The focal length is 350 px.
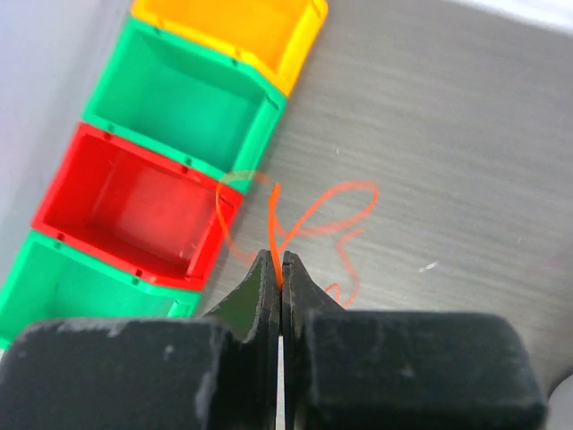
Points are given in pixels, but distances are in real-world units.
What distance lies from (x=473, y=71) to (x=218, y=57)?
12.09 inches

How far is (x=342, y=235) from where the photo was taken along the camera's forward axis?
42.1 centimetres

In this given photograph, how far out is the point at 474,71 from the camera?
1.404ft

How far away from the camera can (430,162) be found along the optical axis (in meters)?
0.423

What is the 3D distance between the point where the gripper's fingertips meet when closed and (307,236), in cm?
27.5

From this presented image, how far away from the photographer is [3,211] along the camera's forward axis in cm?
41.4

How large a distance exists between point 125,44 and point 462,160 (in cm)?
40.1

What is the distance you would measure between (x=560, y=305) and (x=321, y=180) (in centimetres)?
31.6

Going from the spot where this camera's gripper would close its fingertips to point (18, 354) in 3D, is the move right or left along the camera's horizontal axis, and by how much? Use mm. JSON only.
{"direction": "left", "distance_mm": 22}

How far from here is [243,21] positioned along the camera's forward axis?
0.437 m

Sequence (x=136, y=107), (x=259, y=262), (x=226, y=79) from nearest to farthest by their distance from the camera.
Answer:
(x=259, y=262) < (x=226, y=79) < (x=136, y=107)

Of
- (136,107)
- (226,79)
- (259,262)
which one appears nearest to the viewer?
(259,262)

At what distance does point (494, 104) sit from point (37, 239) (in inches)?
21.10

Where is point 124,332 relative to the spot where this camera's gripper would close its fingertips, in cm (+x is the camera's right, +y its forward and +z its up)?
(-1.2, -11.6, 0.7)

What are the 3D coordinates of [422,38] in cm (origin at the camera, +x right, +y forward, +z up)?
(16.7, 43.2, 22.1)

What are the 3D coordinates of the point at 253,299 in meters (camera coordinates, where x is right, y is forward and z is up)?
(-0.009, 0.092, -0.022)

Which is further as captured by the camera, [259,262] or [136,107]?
[136,107]

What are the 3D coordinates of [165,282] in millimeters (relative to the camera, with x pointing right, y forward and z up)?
(-124, 355, -66)

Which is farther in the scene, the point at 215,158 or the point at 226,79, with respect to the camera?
the point at 215,158

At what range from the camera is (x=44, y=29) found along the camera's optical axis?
388 millimetres

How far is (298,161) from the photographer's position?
0.428 metres

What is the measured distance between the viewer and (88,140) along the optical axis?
0.369 meters

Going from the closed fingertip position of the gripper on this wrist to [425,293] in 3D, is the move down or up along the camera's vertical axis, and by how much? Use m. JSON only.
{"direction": "down", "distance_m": 0.072}

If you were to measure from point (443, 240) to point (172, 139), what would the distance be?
1.151 feet

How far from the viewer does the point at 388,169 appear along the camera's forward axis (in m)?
0.424

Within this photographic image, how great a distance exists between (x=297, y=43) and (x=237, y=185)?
17.5cm

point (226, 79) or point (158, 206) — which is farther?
point (158, 206)
